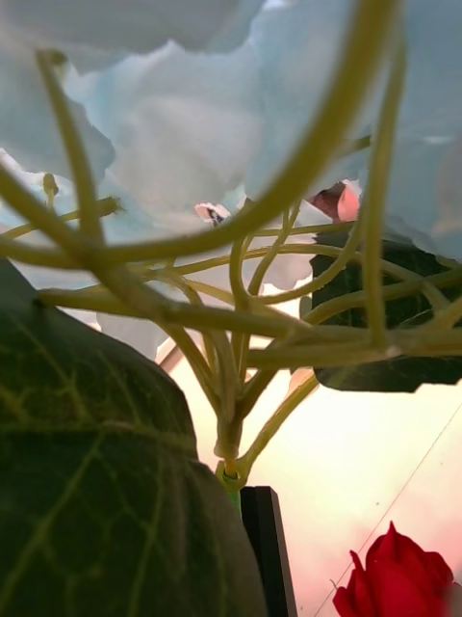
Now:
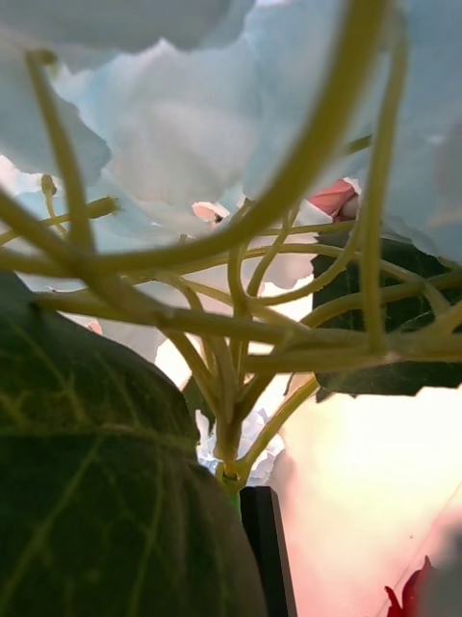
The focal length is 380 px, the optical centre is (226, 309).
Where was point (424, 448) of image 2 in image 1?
[394, 419]
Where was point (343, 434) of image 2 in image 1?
[315, 405]
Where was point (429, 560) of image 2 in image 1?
[394, 525]
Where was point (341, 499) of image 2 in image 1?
[311, 469]
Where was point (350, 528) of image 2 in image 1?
[319, 496]
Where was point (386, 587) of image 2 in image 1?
[351, 551]
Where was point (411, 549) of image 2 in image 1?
[377, 514]
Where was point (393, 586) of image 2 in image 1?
[357, 550]
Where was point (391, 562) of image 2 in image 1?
[357, 528]
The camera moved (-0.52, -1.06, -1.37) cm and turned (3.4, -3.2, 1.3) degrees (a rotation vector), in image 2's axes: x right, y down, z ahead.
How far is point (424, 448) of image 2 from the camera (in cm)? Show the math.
Match in image 1: (394, 419)
Lens distortion: small
With the camera's turn undone = (394, 419) rotated by (-3.4, 3.2, -1.3) degrees = (426, 443)
Shift in y = 443 - 448 = -5 px, too small to triangulate
Estimated depth ~ 37.2 cm
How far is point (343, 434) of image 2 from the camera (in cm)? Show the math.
Match in image 1: (315, 405)
Lens distortion: small
With the camera's turn undone = (315, 405) rotated by (-3.4, 3.2, -1.3) degrees = (342, 429)
Shift in y = 429 - 434 = -5 px, too small to triangulate
Estimated depth ~ 44.4 cm
